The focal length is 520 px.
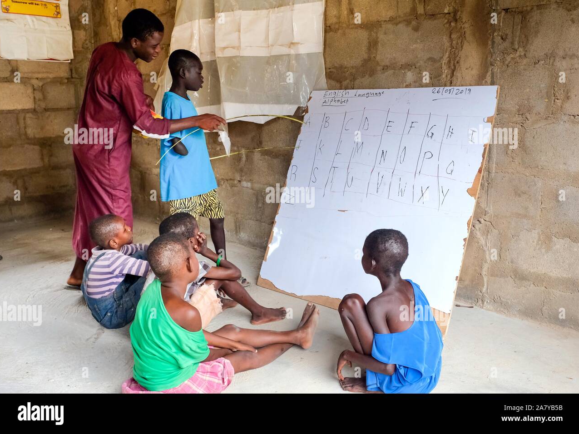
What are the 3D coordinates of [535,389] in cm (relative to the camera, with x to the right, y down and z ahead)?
(105, 74, 222)

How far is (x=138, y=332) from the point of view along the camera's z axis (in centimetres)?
198

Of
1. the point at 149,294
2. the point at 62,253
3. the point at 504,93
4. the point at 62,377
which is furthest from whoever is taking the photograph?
the point at 62,253

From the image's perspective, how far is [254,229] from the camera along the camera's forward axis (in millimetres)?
4184

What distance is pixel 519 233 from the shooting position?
284 centimetres

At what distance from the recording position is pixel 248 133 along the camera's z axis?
403cm

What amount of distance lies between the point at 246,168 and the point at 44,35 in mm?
2557

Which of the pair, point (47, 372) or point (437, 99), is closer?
point (47, 372)

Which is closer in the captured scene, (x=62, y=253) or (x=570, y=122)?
(x=570, y=122)

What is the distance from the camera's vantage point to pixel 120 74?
2929 millimetres

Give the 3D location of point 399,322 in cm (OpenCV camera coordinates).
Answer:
(44, 42, 204)

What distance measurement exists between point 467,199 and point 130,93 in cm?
195

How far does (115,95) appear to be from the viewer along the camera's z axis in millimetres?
2976

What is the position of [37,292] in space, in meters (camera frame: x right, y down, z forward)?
(-1.64, 0.49, 3.36)

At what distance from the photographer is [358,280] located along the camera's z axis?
297cm

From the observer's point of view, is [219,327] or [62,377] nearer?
[62,377]

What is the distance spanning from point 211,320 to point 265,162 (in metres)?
1.49

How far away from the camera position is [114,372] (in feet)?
7.87

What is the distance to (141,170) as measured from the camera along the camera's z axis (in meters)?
5.06

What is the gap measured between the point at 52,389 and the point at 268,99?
2324 mm

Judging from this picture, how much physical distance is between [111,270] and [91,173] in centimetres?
81

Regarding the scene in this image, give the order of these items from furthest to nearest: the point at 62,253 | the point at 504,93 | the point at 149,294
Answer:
the point at 62,253
the point at 504,93
the point at 149,294

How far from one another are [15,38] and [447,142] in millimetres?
4107
